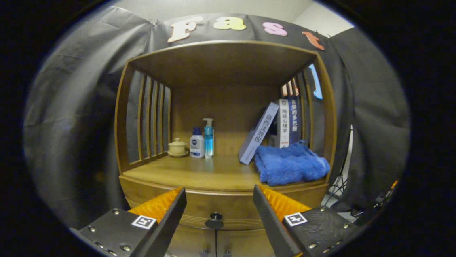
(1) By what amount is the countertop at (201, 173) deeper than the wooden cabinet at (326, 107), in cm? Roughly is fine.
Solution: 9 centimeters.
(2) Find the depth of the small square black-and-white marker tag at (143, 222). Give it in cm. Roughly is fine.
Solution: 5 centimeters.
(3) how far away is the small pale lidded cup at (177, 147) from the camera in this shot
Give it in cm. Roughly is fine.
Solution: 50 centimeters.
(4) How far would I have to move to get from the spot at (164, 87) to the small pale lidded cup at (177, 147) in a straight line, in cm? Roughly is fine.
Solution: 31 centimeters.
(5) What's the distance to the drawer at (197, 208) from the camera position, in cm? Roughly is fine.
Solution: 23 centimeters.
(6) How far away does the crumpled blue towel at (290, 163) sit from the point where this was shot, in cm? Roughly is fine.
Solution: 25 centimeters.
